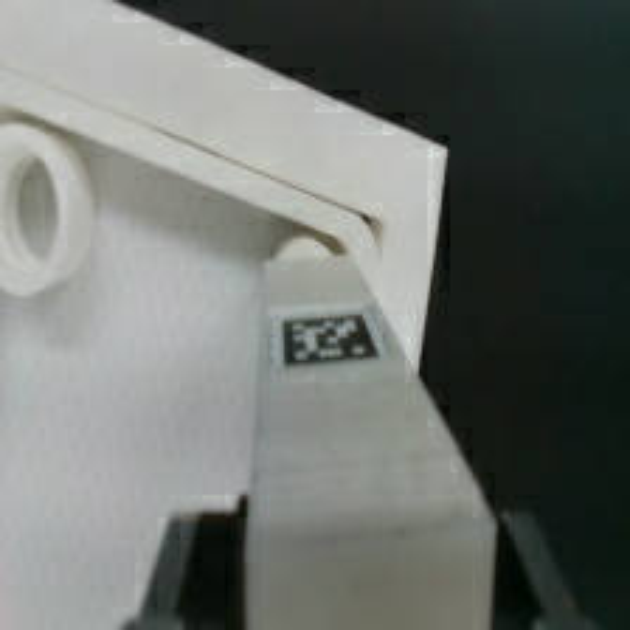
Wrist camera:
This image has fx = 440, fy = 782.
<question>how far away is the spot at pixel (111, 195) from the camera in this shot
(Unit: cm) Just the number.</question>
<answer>17.6</answer>
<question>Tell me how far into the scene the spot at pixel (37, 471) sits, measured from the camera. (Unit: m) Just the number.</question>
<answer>0.182</answer>
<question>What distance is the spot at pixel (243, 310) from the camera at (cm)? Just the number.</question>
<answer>18.7</answer>
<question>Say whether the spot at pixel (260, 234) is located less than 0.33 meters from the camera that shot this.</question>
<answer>Yes.</answer>
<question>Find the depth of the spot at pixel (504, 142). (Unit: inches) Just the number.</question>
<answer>7.8</answer>
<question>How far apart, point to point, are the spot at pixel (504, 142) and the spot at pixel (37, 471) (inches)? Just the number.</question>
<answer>8.4</answer>
